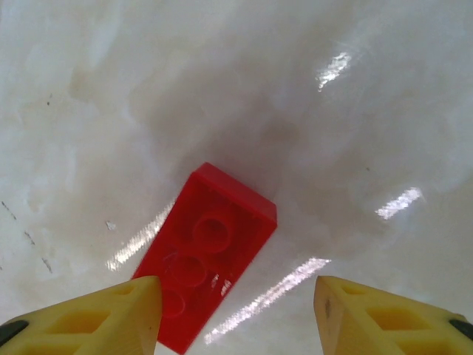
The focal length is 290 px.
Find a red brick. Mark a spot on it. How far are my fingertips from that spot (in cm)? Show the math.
Where the fingertips would meet: pixel (238, 290), depth ≈ 9.3 cm
Red brick: pixel (211, 252), depth ≈ 9.8 cm
Forward = object depth - fingertip depth = 9.8 - 9.3 = 0.5 cm
Right of the fingertips ≈ -0.9 cm
Down from the fingertips ≈ -1.1 cm
Straight-line distance = √(forward² + right² + down²) = √(0.5² + (-0.9)² + (-1.1)²) = 1.5 cm
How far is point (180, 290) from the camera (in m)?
0.103
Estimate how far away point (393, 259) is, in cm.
11.2
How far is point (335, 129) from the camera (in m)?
0.104
